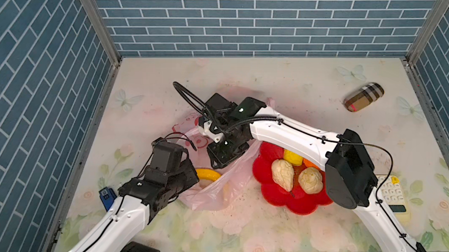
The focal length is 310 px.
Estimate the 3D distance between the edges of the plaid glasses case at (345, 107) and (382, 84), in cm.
17.2
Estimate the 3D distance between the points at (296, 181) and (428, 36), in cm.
76.0
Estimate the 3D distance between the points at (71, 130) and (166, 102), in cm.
30.2
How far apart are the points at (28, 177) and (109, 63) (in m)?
0.563
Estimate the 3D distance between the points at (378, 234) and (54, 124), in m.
0.879
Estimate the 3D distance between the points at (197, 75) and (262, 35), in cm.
28.9
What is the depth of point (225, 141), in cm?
75.7
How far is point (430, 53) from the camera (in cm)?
116.3
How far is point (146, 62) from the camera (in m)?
1.232
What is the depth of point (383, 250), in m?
0.654
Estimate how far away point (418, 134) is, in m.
1.032
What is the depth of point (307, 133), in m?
0.598
